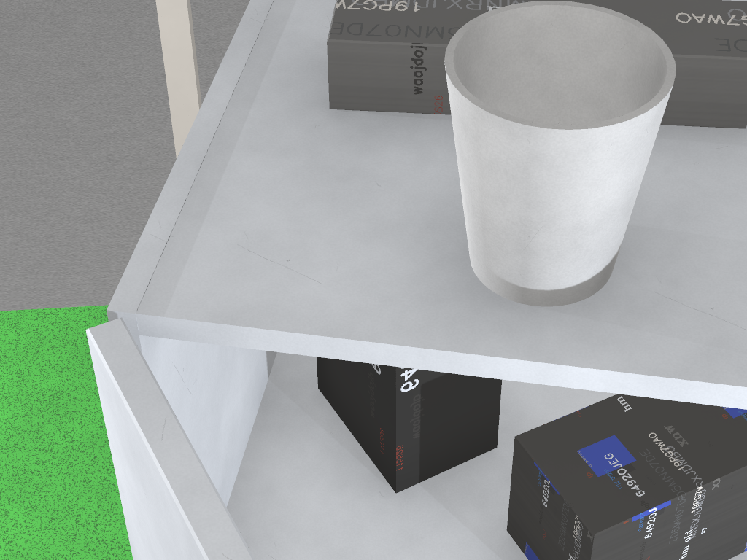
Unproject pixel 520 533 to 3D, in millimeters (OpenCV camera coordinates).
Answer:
(71, 122, 681)

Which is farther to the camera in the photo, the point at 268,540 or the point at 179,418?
the point at 268,540

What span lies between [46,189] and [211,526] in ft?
7.552

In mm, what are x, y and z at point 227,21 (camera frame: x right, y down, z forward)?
(-320, -565, 3099)

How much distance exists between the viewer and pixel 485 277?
53.0cm

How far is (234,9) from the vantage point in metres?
3.136

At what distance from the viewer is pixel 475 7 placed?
612 mm

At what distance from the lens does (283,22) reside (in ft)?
2.205

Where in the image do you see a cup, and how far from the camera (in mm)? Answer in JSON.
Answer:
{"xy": [553, 174], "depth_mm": 473}

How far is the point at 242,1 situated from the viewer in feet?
10.370

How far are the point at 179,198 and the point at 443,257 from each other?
0.366ft

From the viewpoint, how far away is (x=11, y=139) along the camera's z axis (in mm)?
2788

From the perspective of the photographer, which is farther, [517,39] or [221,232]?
[221,232]

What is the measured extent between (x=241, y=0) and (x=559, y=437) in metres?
2.638

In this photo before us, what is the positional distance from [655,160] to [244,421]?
0.260 m

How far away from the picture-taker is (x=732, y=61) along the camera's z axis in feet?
1.913

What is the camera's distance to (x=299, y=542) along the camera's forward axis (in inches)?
27.29

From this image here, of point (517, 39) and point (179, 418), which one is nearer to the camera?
point (517, 39)
